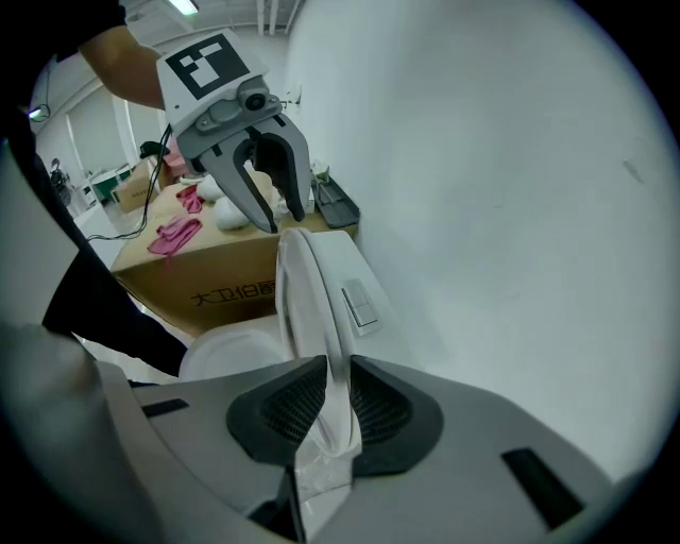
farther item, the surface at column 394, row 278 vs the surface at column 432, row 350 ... surface at column 394, row 278
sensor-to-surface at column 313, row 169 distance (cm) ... 59.2
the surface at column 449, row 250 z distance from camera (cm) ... 23.5
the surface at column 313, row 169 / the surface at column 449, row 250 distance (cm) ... 60.5
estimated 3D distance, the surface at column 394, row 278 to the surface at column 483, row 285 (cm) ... 21.1
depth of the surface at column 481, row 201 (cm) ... 16.8
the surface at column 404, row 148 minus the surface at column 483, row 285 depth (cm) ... 7.7
